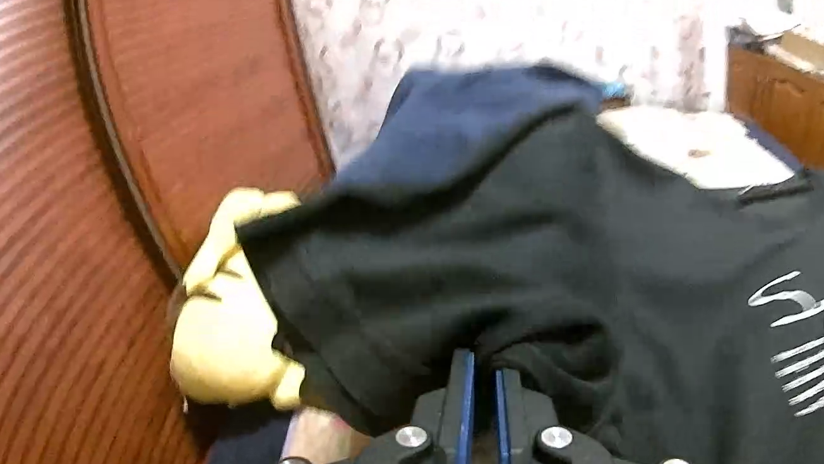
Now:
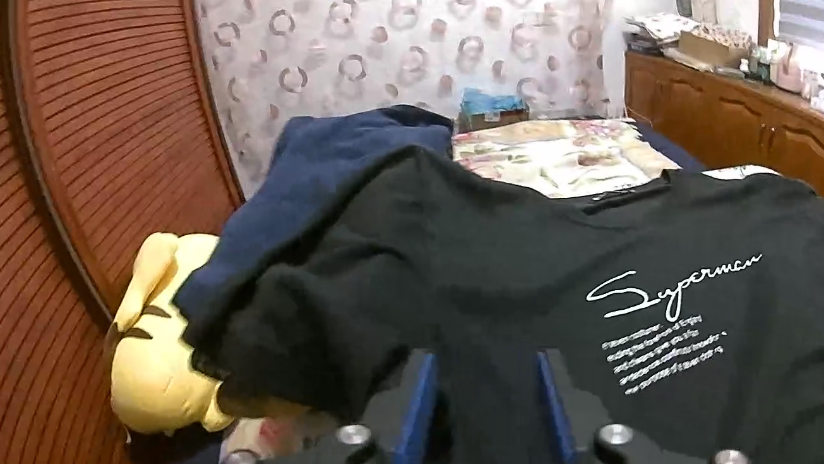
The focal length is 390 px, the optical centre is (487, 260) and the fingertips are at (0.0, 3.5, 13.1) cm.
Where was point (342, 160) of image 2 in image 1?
[485, 114]
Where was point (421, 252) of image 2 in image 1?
[597, 226]
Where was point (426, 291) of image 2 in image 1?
[601, 269]
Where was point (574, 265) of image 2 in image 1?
[735, 261]
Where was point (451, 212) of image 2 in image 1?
[617, 184]
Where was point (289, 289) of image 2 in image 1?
[421, 250]
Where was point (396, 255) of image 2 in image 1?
[567, 223]
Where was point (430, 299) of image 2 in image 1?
[605, 280]
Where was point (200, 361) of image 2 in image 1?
[276, 334]
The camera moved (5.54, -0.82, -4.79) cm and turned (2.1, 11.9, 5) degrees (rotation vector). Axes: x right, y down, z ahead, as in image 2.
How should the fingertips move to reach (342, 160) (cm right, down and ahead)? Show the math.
Match in image 1: (485, 114)
Lens distortion: too large to triangulate
Depth ≈ 30.8 cm
Right of the camera ≈ -12.3 cm
Down from the camera ≈ -8.5 cm
From the fingertips = (right, down, depth) - fingertips = (-12.3, -8.5, 30.8) - (0.0, 3.5, 13.1) = (-12.3, -12.0, 17.7) cm
Would closing now pinch that exact spot? no
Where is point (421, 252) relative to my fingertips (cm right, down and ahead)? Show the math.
Match in image 1: (597, 226)
Lens distortion: small
Without the rotation = (597, 226) rotated by (-2.1, -11.9, -5) degrees = (511, 236)
Disparity in x = 511 - 421 = 90 px
Pixels from centre = 511 - 487 = 24 px
Depth = (focal length × move right - pixels from centre × move ahead) / disparity = (390 × 5.54 - 24 × (-4.79)) / 90 = (2160.6 - (-114.96)) / 90 = 2275.56 / 90 = 25.3 cm
Right of the camera = (x - centre x) × depth / focal length = (421 - 487) × 25.3 / 390 = -4.3 cm
Down from the camera = (y - centre y) × depth / focal length = (252 - 260) × 25.3 / 390 = -0.5 cm
From the fingertips = (right, down, depth) - fingertips = (-4.3, -0.5, 25.3) - (0.0, 3.5, 13.1) = (-4.3, -4.0, 12.2) cm
Would closing now pinch that exact spot? no
